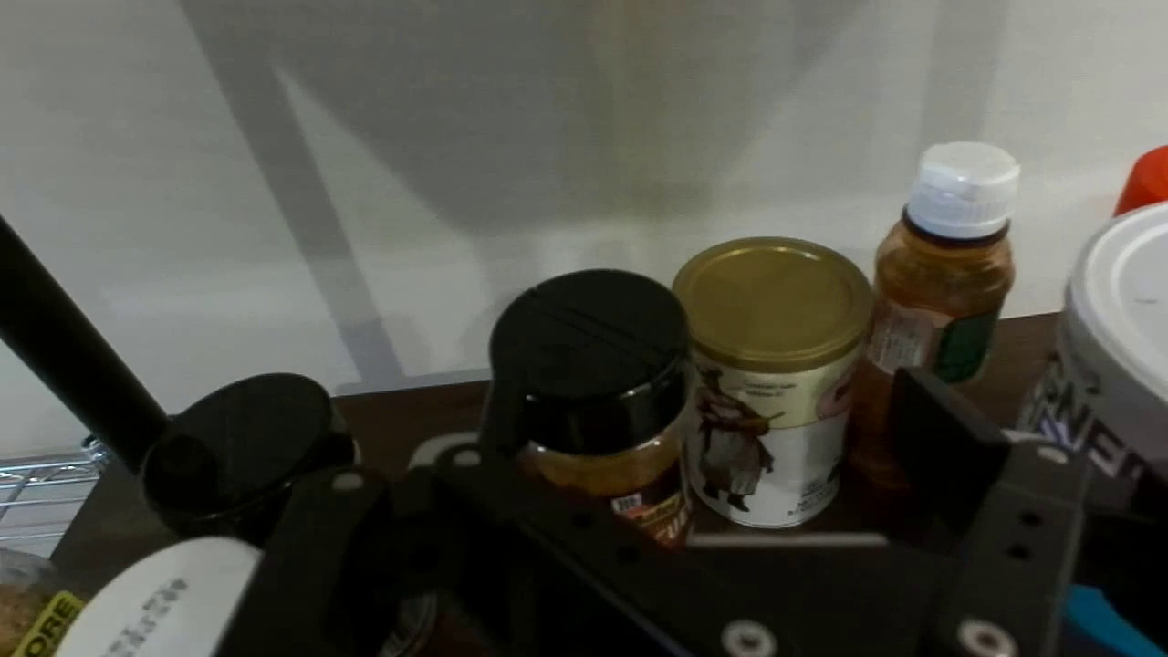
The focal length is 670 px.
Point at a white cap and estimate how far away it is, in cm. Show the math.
Pixel: (965, 192)
Endpoints: (952, 238), (976, 142)
Size in the image = sqrt((976 - 952)^2 + (238 - 142)^2) = 99 px
Real size ≈ 3.1 cm
Distance from the camera = focal length * real size / size in the image = 670 * 3.1 / 99 = 21.0 cm
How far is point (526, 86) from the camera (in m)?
0.380
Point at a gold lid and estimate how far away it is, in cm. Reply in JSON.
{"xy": [771, 365], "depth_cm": 21.8}
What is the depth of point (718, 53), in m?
0.370
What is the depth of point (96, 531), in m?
0.332
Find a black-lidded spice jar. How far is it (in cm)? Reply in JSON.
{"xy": [589, 365], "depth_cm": 17.3}
